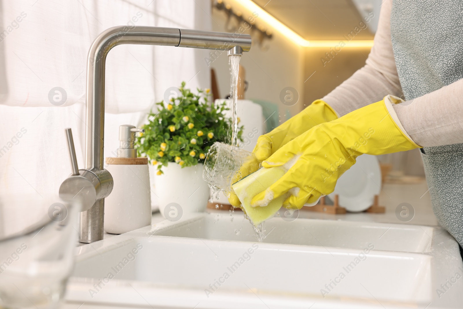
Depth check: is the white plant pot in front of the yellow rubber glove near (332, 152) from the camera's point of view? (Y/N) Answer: N.
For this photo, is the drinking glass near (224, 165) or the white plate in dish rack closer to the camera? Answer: The drinking glass.
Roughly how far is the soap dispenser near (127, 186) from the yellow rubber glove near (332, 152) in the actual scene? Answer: 32.7cm.
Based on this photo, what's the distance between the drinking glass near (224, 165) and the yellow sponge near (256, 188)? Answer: 6.3cm.
